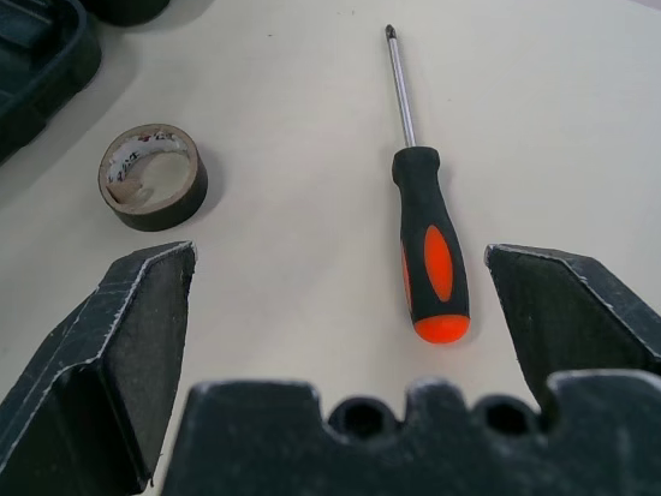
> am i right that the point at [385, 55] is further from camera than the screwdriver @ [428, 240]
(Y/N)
Y.
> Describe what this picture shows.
A black and orange screwdriver and a roll of tape lie on a pale surface, with dark gripper jaws in the foreground and part of a dark object in the top left corner.
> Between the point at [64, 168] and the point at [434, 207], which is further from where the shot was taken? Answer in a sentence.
Of the point at [434, 207] and the point at [64, 168], the one sitting further away is the point at [64, 168].
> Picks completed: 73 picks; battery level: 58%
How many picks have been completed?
73 picks
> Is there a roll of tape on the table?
Yes, there is a roll of tape on the table.
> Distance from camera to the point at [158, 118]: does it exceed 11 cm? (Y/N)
Y.
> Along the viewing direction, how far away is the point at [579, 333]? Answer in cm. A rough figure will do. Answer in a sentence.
The image puts the point at [579, 333] at a depth of 7 cm.
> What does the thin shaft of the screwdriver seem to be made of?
It seems to be made of metal.
